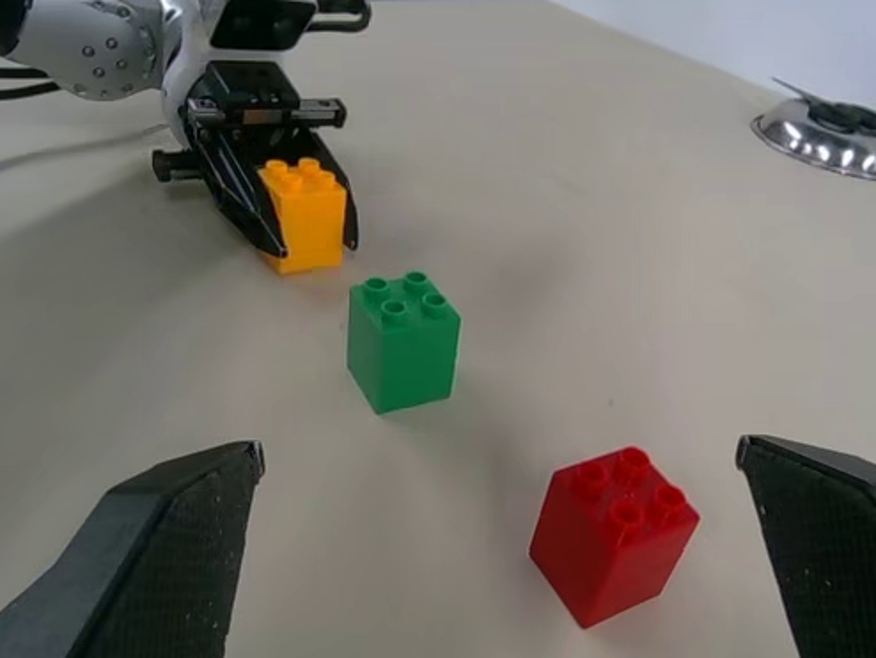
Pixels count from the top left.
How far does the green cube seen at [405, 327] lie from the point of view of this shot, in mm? It's roughly 244 millimetres from the lens.
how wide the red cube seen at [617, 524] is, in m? 0.049 metres or so.
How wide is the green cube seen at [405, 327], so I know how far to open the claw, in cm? Something like 4.2 centimetres.
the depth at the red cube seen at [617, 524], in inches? It's 7.4 inches away.
